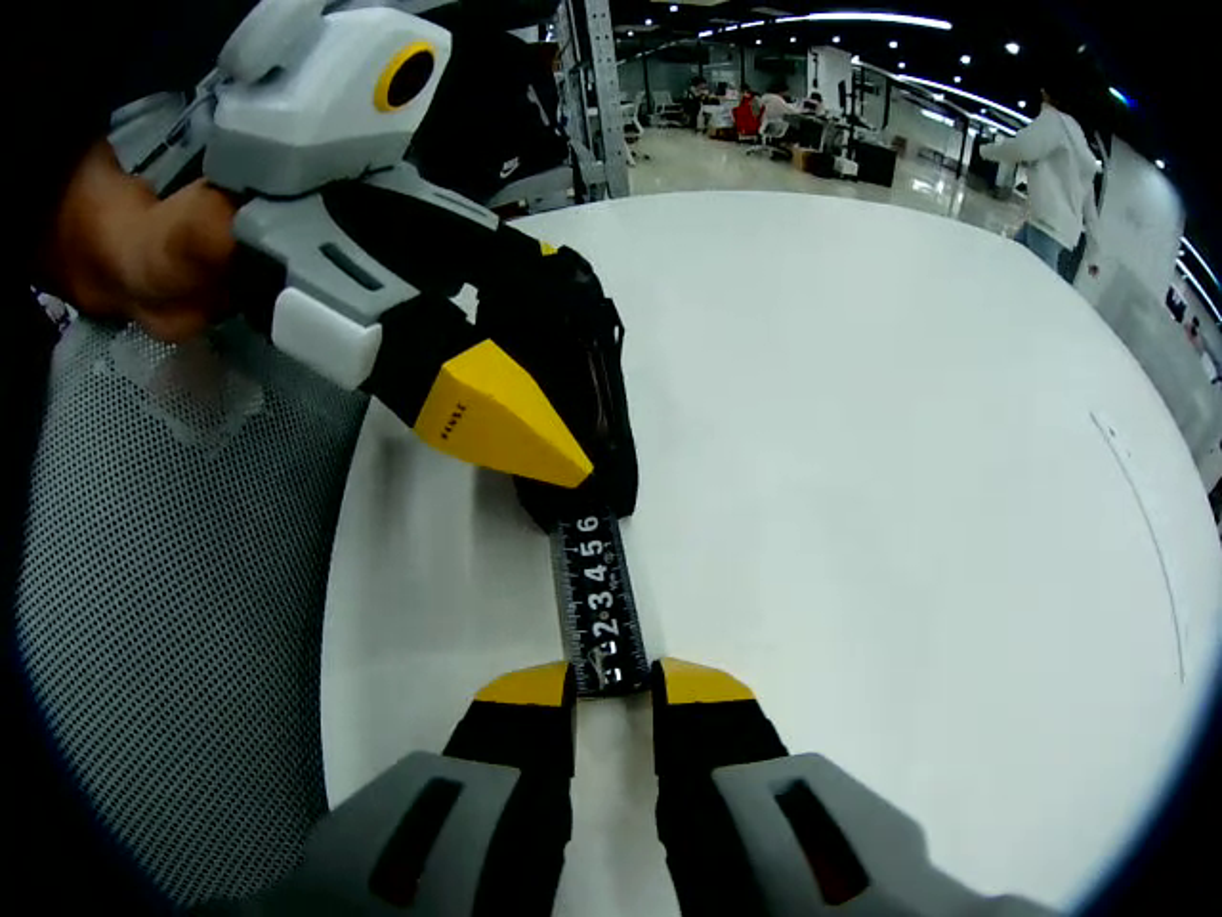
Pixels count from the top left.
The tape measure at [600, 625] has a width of 0.9 in.
